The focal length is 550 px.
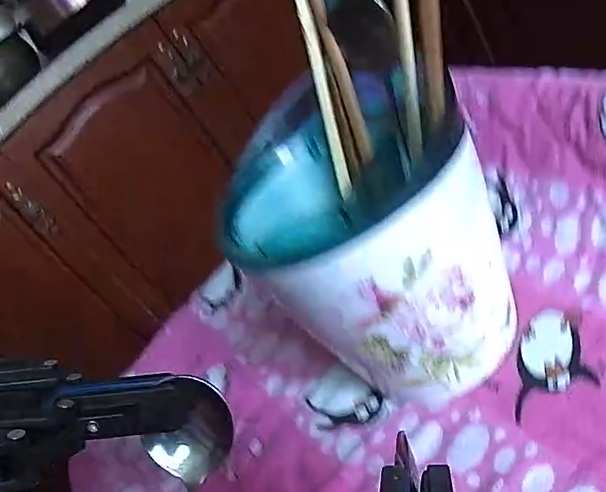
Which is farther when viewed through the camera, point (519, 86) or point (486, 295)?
point (519, 86)

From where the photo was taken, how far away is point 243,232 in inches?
10.21

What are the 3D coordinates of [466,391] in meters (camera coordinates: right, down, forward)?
(0.079, 0.070, 0.251)

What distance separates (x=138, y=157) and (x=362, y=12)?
1.008 m

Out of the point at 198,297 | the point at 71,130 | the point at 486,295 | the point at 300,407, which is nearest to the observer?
the point at 486,295

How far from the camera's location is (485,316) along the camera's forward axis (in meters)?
0.235

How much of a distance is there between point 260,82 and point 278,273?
1.142m

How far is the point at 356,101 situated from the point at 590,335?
0.162 m

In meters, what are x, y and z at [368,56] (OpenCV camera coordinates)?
(0.028, -0.092, 0.252)

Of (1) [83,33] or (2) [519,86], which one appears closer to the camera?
(2) [519,86]

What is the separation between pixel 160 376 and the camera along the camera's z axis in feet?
0.714

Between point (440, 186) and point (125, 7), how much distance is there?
3.592 feet

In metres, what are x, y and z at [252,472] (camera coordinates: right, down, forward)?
(-0.031, 0.124, 0.288)

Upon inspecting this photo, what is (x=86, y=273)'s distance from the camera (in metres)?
1.153

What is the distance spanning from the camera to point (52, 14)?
3.588ft

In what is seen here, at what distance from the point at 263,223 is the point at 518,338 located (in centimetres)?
14.0

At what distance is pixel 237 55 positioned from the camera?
4.031 ft

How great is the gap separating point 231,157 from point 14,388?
1094 millimetres

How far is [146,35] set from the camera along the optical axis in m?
1.109

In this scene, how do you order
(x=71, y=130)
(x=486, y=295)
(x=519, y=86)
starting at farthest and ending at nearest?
(x=71, y=130) → (x=519, y=86) → (x=486, y=295)

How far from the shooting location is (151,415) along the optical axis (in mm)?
201

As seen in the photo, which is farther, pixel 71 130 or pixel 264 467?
pixel 71 130

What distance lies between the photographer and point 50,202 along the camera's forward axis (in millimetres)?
1077
